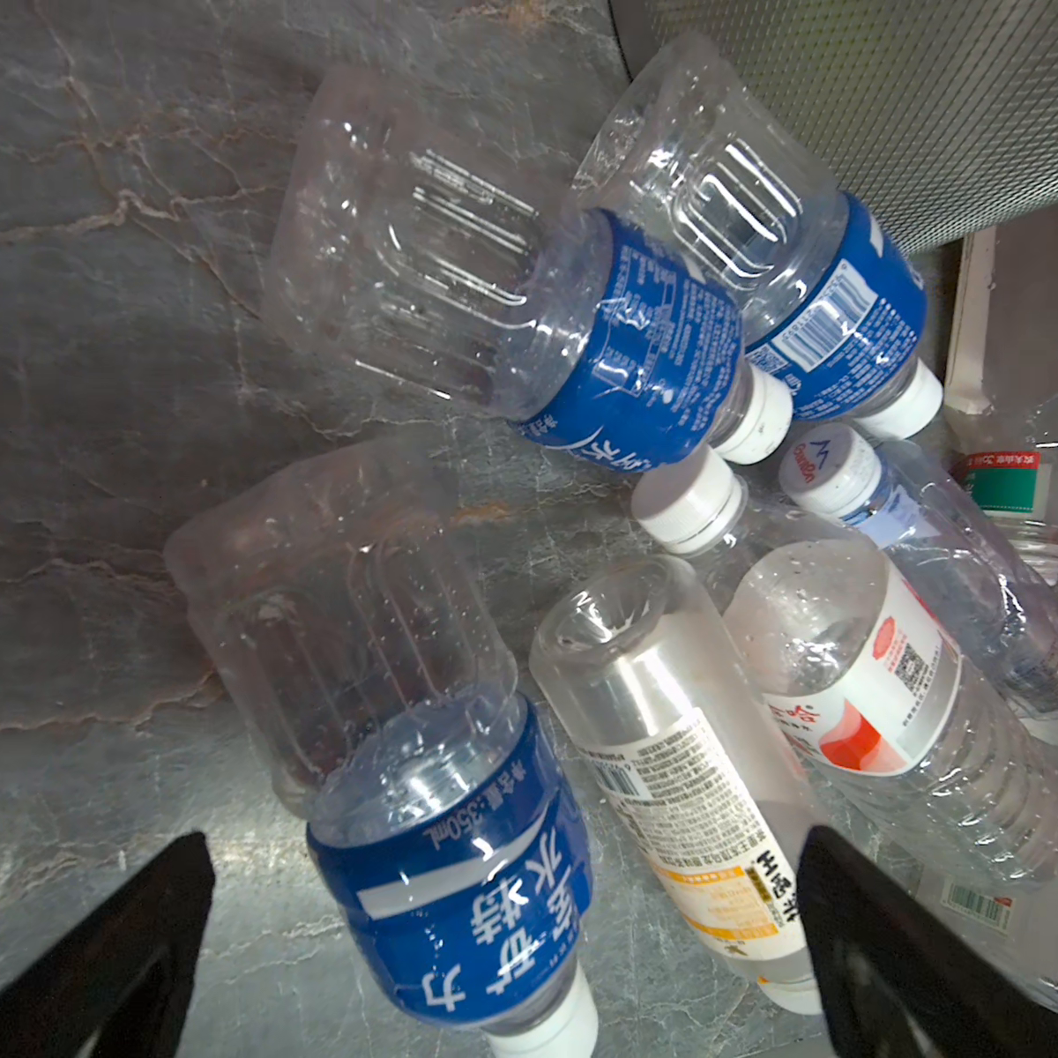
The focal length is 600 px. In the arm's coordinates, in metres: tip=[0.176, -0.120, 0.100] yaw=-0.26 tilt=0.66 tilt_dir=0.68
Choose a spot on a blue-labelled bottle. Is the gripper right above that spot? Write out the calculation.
Blue-labelled bottle: pixel (343, 626)
Going straight down, the gripper lands at: (430, 793)
Gap right in the picture ≈ -0.018 m
Gap up in the picture ≈ 0.032 m
Picture right, in the arm's axes = (cos(yaw), sin(yaw)) = (cos(-0.26), sin(-0.26)) = (0.966, -0.257)
Picture up, in the arm's axes = (-sin(yaw), cos(yaw)) = (0.257, 0.966)
Move = gap right × picture right + gap up × picture up = -0.018 × (0.966, -0.257) + 0.032 × (0.257, 0.966) = (-0.009, 0.036) m
Target = tip + move = (0.176, -0.120) + (-0.009, 0.036) = (0.167, -0.084) m
Distance to move = √((-0.009)² + 0.036²) = 0.037 m
Lined up (within 0.02 m)? 0.037 ≥ 0.02, so no
